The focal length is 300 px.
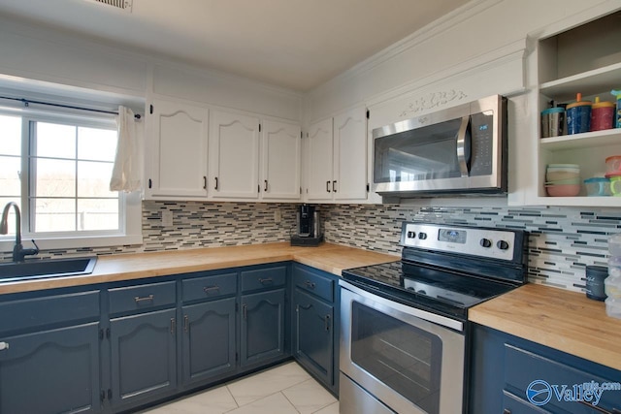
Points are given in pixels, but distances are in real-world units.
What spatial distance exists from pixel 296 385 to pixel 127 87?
2.30 meters

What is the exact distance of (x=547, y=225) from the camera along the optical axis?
141 cm

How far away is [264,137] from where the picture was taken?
97.5 inches

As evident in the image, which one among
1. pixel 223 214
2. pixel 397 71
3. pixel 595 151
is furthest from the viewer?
pixel 223 214

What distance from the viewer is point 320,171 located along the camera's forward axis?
2.46 m

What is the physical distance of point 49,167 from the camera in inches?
79.7

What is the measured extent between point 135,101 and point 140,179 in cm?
56

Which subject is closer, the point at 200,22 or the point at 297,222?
the point at 200,22

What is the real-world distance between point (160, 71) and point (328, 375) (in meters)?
2.33

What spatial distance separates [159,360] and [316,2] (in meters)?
2.16

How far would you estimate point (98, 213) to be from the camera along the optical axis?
2.16 metres

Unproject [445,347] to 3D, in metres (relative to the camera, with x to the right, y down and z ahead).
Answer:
(0.54, 0.56, 1.18)

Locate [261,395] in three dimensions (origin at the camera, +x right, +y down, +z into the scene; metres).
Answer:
(-0.31, 1.21, 1.91)

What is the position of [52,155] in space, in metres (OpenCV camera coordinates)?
(-1.76, -0.35, 2.04)

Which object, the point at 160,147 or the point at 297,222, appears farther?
the point at 297,222

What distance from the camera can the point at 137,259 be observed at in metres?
2.00

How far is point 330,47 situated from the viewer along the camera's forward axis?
192cm

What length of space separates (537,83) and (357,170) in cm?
109

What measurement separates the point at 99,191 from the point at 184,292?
1069mm

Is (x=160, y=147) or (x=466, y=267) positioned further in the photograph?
(x=160, y=147)

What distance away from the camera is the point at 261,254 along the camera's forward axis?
2174mm

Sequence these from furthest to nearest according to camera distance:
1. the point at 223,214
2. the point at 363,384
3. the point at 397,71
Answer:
the point at 223,214 → the point at 397,71 → the point at 363,384

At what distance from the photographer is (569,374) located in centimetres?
89
